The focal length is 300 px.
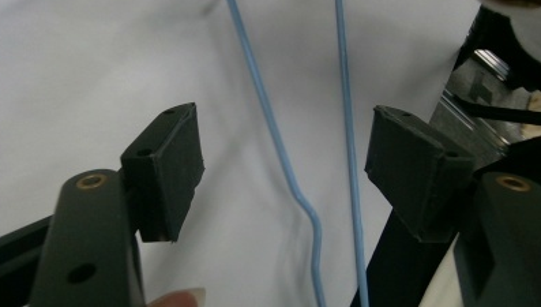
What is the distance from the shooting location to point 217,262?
14.0cm

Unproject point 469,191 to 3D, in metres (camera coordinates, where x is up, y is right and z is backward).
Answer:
(-0.011, 0.055, -0.081)

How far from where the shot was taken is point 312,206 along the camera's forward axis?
166mm

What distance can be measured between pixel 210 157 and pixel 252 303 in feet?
0.243

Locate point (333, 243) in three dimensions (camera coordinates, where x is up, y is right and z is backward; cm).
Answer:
(-5.0, 3.5, -16.4)

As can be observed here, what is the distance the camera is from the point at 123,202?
0.223 ft

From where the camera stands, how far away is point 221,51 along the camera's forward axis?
174mm

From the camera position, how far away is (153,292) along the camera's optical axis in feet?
0.415

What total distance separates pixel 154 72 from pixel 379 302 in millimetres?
178

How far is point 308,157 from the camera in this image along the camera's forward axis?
0.570 feet

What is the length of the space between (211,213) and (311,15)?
5.97 inches

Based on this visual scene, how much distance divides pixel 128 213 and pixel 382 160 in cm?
8.4

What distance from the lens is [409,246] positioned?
0.188 metres

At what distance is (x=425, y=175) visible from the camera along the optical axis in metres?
0.083

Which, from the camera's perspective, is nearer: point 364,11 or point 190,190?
point 190,190

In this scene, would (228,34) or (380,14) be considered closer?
(228,34)

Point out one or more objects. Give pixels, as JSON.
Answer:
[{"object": "blue wire", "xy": [280, 154]}]

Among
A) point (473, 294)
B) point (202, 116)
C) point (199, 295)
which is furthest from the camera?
point (202, 116)
